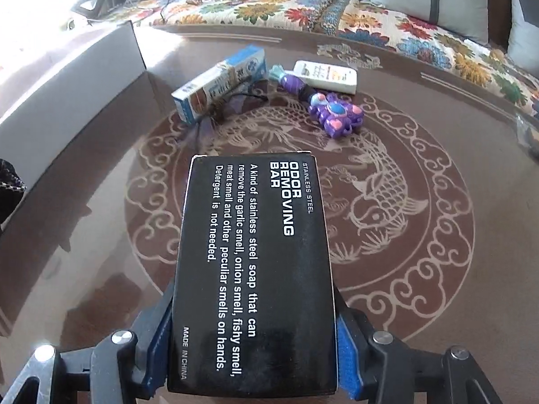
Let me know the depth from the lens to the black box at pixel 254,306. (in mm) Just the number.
92
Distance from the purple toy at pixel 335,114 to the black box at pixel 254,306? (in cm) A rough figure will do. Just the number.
24
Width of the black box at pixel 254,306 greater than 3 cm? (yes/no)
yes
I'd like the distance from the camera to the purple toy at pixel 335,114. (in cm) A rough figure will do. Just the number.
27
